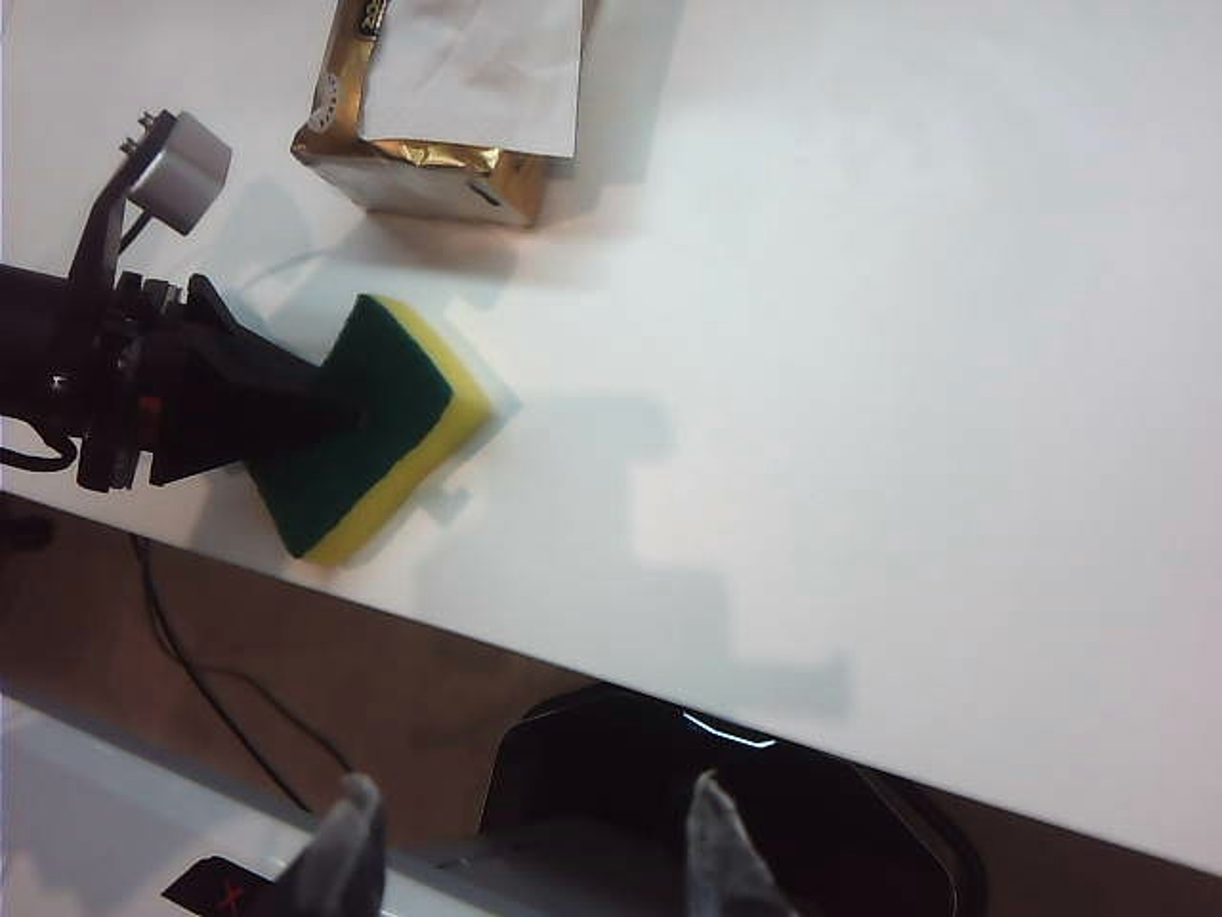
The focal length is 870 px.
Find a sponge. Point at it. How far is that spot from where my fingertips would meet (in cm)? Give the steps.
Where the fingertips would meet: pixel (540, 794), depth ≈ 9.6 cm
Sponge: pixel (373, 423), depth ≈ 36.8 cm
Forward = object depth − fingertip depth = 36.8 − 9.6 = 27.2 cm
Right of the fingertips ≈ -9.6 cm
Down from the fingertips ≈ -5.1 cm
Straight-line distance = √(forward² + right² + down²) = √(27.2² + (-9.6)² + (-5.1)²) = 29.3 cm
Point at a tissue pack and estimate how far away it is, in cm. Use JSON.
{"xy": [430, 144], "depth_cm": 34.3}
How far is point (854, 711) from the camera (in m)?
0.30
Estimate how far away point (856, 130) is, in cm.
33.1
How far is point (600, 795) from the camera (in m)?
1.03
